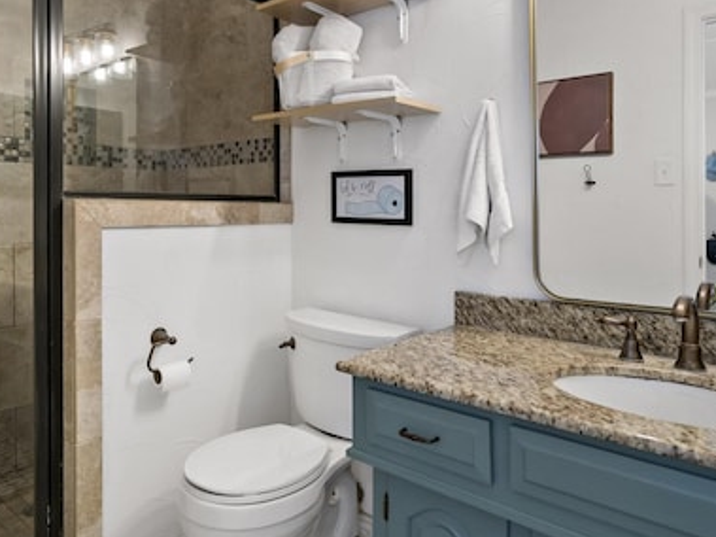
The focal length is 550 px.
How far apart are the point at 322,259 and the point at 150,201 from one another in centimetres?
71

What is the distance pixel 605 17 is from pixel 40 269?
1.74 meters

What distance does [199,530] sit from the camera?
1456 millimetres

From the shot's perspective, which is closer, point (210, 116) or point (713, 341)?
point (713, 341)

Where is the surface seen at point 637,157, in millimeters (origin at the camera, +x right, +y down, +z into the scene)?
(705, -284, 1403)

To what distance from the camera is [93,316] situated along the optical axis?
5.32 ft

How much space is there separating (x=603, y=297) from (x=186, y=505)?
1.22 metres

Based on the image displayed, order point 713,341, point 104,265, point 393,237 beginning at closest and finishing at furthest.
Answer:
point 713,341
point 104,265
point 393,237

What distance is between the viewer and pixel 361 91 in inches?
66.2

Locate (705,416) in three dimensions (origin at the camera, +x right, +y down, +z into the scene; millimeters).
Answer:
(729, 306, 1223)

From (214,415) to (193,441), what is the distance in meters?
0.11

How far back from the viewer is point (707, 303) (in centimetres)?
129

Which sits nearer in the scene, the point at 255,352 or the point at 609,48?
the point at 609,48

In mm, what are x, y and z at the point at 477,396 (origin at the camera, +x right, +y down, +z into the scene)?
(230, 244, 1111)

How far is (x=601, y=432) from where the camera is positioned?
0.97 meters

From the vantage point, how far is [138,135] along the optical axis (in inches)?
76.4

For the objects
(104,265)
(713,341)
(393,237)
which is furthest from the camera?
(393,237)

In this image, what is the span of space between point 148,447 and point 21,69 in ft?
4.09

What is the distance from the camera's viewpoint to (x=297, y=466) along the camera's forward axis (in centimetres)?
157

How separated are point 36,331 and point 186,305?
452mm

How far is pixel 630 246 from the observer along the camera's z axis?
4.75 ft

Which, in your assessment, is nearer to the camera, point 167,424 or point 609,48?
point 609,48

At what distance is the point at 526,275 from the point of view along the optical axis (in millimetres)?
1650
